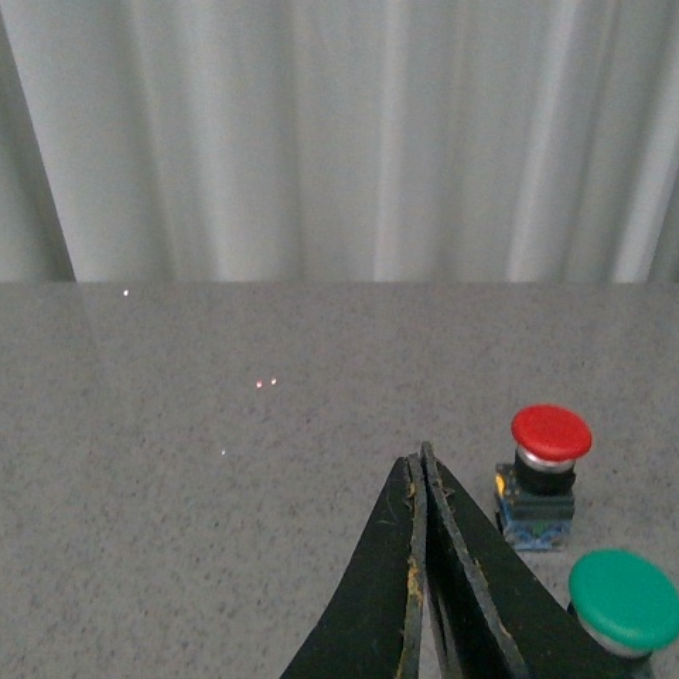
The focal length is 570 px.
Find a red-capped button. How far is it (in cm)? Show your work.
Location: (552, 432)
Opposite edges: (513, 418), (588, 447)
Apparent size = √((588 - 513)² + (447 - 418)²) = 80 px
Actual size ≈ 3.7 cm
Distance = focal length × actual size / apparent size = 570 × 3.7 / 80 = 26.4 cm
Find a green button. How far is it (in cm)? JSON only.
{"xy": [621, 593], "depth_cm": 19.9}
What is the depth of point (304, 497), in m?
0.344
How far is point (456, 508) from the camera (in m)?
0.083
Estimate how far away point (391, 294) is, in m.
0.598
